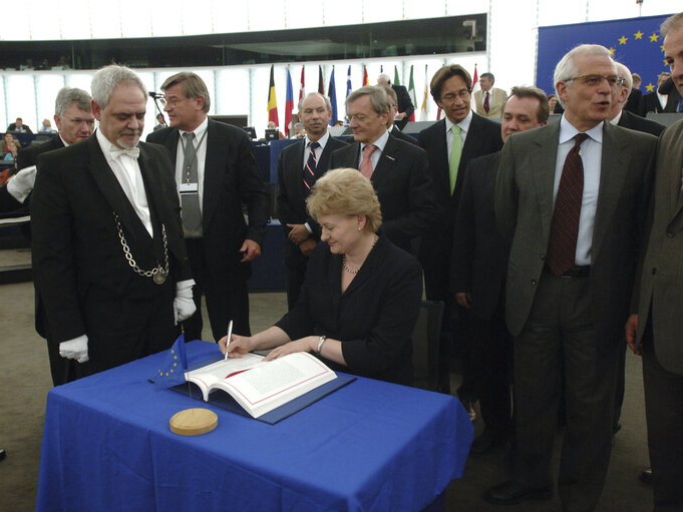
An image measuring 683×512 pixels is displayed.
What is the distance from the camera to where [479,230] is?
8.49ft

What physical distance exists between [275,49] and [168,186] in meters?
16.7

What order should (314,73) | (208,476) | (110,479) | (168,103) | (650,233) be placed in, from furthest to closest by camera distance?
(314,73) → (168,103) → (650,233) → (110,479) → (208,476)

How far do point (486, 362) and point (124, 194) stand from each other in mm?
1808

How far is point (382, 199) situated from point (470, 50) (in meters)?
14.0

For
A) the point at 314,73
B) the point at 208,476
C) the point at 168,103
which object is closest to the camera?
the point at 208,476

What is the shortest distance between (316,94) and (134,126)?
211cm

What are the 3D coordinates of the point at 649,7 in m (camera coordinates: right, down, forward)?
(6.81, -5.50, 12.26)

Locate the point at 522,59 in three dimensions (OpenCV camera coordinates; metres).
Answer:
(4.57, -4.98, 14.01)

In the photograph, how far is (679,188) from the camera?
1.78 metres

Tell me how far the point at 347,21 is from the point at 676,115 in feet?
45.9

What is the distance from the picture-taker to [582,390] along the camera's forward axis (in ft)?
6.91

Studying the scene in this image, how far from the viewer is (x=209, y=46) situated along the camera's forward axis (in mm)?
18324

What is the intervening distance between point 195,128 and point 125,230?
3.89 feet

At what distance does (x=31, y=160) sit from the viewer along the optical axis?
285 centimetres

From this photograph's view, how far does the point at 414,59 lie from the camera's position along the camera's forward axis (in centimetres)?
1645

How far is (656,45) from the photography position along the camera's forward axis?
8.39m

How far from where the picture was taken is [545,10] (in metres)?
14.3

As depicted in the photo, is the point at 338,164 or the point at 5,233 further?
the point at 5,233

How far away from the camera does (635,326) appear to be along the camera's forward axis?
79.4 inches

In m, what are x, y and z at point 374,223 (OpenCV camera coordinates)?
(0.13, -0.12, 2.12)

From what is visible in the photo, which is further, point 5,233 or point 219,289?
point 5,233

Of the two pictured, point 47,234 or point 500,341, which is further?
point 500,341
